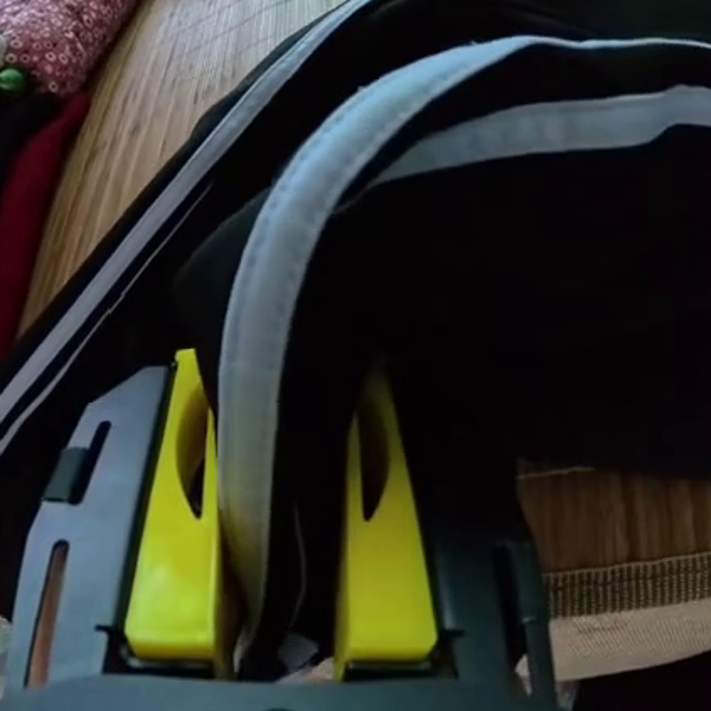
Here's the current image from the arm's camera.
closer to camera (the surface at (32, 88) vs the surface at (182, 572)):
The surface at (182, 572)
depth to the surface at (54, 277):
36.0 cm
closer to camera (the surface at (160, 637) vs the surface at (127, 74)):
The surface at (160, 637)
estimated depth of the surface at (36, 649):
5.3 cm
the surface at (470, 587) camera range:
7.2 cm
